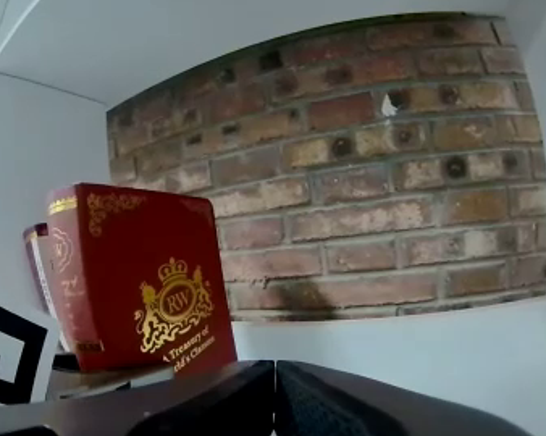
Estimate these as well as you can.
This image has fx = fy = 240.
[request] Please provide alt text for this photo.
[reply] A large ornate volume stands upright in a white room with a section of exposed masonry behind it.
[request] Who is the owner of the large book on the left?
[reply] The photo cannot show that.
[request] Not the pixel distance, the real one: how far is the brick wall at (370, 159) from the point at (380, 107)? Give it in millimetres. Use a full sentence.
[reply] The point at (380, 107) lies at a distance from the brick wall at (370, 159) of about 86 mm.
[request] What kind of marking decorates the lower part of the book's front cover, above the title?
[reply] A gold crest with a crown
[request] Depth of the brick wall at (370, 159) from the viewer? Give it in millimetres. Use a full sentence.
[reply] The brick wall at (370, 159) lies at roughly 369 mm from the camera.
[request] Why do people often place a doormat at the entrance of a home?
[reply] It allows people to wipe dirt and moisture from their shoes before entering.
